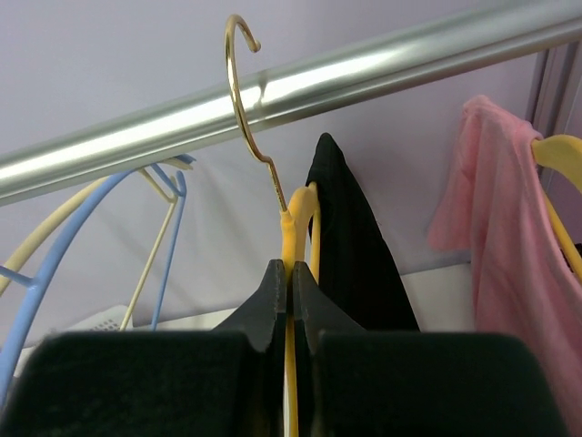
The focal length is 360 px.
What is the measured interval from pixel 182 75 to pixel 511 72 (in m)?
0.336

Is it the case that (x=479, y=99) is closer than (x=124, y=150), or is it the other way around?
(x=124, y=150)

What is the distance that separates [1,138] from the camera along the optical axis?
1.307 ft

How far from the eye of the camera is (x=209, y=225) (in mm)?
528

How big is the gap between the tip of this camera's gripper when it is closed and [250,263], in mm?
467

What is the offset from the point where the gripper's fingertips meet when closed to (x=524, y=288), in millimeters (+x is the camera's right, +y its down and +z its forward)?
(168, 28, 106)

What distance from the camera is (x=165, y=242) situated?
0.554 m

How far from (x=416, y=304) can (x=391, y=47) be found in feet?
1.827

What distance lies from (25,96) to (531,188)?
0.463 meters

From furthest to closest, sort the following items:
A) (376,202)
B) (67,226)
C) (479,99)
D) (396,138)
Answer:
(376,202), (396,138), (479,99), (67,226)

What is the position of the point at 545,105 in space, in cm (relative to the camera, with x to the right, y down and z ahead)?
(26.5, -12.4, 37.3)

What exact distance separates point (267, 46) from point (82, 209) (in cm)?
21.9

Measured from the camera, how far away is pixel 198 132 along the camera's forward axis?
5.05 inches

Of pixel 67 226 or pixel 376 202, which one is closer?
pixel 67 226

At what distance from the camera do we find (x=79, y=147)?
0.135 m

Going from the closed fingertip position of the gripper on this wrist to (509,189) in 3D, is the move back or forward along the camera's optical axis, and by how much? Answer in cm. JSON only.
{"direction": "forward", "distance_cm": 11.3}

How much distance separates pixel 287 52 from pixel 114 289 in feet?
1.742

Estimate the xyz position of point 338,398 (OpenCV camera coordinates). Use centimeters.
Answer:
(0.4, 1.5, 3.1)

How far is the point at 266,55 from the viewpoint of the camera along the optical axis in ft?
1.122

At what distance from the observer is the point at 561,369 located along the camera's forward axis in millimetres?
213

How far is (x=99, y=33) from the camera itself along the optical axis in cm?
32.0

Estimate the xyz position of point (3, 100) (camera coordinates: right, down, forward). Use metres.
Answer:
(-0.302, -0.126, 0.365)

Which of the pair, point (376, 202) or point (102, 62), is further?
point (376, 202)

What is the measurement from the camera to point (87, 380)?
31 mm

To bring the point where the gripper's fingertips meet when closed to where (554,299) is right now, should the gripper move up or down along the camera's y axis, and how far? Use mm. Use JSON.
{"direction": "down", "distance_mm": 28}

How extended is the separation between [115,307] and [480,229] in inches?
24.96

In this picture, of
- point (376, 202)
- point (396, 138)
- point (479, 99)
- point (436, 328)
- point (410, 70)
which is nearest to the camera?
point (410, 70)
